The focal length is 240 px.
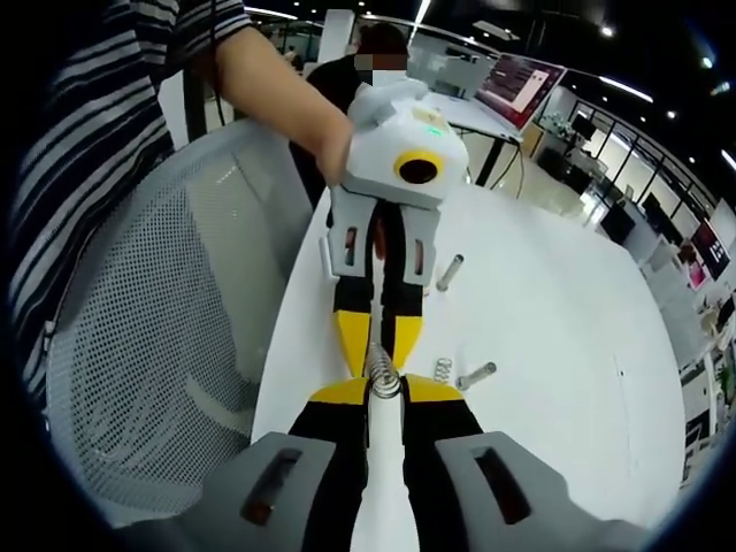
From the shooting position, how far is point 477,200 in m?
0.496

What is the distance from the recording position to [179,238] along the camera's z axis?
15.9 centimetres

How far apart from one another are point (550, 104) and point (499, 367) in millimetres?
5857

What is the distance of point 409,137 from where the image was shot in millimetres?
107

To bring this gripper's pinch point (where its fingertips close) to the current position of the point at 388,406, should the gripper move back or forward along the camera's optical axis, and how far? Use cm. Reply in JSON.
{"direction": "forward", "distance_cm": 8.2}

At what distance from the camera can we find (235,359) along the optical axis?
209 millimetres

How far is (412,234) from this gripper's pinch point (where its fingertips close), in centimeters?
10.6

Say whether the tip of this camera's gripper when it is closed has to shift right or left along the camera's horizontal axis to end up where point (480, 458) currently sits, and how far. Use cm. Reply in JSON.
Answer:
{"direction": "right", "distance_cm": 2.5}

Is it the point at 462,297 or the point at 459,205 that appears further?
the point at 459,205

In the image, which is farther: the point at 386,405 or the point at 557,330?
the point at 557,330

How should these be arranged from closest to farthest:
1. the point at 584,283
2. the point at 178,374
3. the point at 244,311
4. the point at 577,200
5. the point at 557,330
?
1. the point at 178,374
2. the point at 244,311
3. the point at 557,330
4. the point at 584,283
5. the point at 577,200

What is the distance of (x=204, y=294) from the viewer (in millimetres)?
184

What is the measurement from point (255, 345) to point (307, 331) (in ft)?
0.217

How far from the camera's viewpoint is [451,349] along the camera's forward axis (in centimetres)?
25.8

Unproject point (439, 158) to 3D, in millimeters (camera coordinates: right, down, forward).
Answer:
(33, -60, 114)

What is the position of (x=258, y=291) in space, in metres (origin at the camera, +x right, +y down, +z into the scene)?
(-0.137, 0.020, 0.256)

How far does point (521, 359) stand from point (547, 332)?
0.266ft

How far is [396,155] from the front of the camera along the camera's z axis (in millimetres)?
116

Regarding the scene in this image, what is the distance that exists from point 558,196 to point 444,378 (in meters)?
4.187

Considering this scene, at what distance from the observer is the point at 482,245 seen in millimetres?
392

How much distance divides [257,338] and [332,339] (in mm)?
90

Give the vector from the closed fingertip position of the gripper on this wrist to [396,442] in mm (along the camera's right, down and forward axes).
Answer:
(13, 93, 59)

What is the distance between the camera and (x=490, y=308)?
305 millimetres

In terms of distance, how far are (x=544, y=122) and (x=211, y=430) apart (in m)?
5.844

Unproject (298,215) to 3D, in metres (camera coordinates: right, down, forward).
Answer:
(-0.116, -0.085, 0.338)

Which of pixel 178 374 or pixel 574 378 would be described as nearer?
pixel 178 374

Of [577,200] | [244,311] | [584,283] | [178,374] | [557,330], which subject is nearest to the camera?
[178,374]
